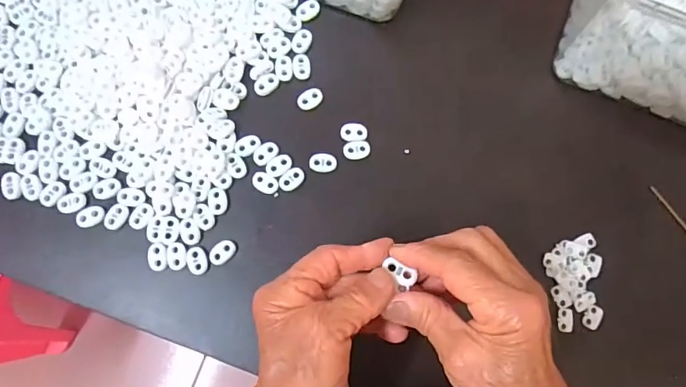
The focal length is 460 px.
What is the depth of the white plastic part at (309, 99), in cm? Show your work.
Opposite edges: (297, 99), (323, 99)
True size ≈ 2.3 cm
Apparent size = 323 - 297 = 26 px
Depth = focal length × true size / apparent size = 460 × 2.3 / 26 = 40.7 cm
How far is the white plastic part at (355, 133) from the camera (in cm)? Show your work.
Opposite edges: (339, 133), (367, 131)
True size ≈ 2.4 cm
Apparent size = √((367 - 339)² + (133 - 131)²) = 28 px
Depth = focal length × true size / apparent size = 460 × 2.4 / 28 = 39.4 cm
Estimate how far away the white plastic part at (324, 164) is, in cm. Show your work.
Opposite edges: (309, 163), (337, 163)
True size ≈ 2.4 cm
Apparent size = 337 - 309 = 28 px
Depth = focal length × true size / apparent size = 460 × 2.4 / 28 = 39.4 cm
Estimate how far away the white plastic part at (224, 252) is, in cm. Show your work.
Opposite edges: (211, 263), (234, 242)
True size ≈ 2.6 cm
Apparent size = √((234 - 211)² + (263 - 242)²) = 31 px
Depth = focal length × true size / apparent size = 460 × 2.6 / 31 = 38.6 cm
